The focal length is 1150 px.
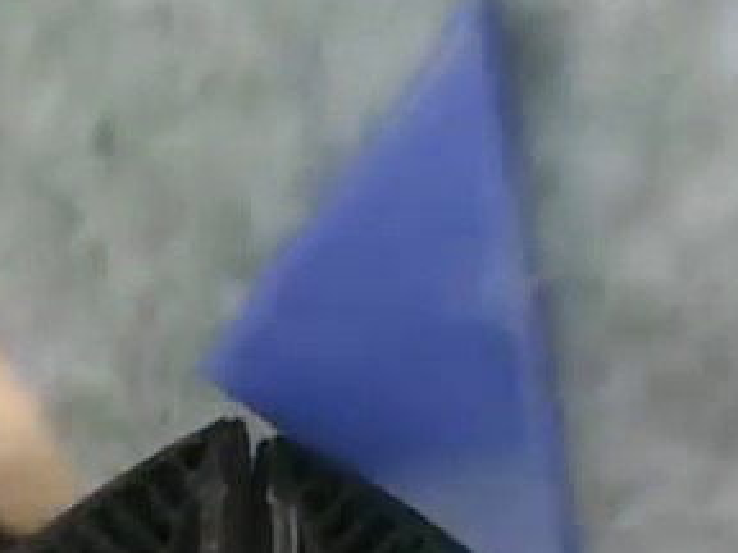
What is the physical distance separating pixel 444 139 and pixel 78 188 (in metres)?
0.040

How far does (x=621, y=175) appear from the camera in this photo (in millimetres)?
101

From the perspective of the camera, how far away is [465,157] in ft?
0.331

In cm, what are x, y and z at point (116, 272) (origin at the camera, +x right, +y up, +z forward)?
(-2.7, 0.0, 12.2)

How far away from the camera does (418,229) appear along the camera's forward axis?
106mm

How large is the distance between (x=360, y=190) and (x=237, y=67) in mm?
16

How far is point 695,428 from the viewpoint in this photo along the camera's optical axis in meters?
0.113

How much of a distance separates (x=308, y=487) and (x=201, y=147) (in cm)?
3.6

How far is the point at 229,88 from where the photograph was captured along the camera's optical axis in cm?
10.7

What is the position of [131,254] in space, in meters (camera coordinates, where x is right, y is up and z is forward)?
(-0.025, 0.002, 0.121)

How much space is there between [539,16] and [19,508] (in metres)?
0.101

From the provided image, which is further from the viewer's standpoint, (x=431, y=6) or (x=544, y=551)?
(x=544, y=551)

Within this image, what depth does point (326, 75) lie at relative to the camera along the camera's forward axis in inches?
4.07

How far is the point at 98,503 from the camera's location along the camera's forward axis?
10.9 cm

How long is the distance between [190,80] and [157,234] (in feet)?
0.060

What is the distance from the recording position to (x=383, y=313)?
0.369 feet

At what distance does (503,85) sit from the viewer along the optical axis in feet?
0.323

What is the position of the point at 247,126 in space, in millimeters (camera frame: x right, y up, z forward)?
(-11, 14, 108)

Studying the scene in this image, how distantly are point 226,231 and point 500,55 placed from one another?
34mm

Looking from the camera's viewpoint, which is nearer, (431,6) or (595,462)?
(431,6)
